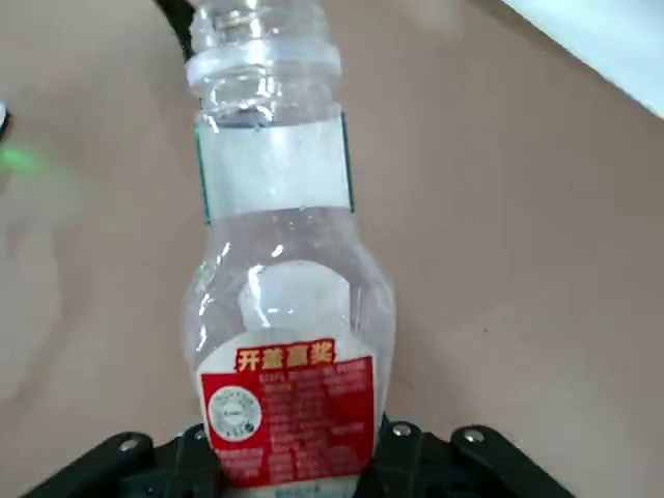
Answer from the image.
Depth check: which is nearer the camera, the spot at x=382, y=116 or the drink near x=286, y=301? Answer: drink near x=286, y=301
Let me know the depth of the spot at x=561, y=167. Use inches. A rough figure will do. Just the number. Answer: 19
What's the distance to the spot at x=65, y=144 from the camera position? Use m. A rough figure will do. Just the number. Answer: 0.84
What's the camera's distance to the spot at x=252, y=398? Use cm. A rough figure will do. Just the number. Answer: 9
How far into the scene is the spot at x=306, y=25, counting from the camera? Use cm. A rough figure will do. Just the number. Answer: 10
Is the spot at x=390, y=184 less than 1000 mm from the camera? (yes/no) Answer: Yes
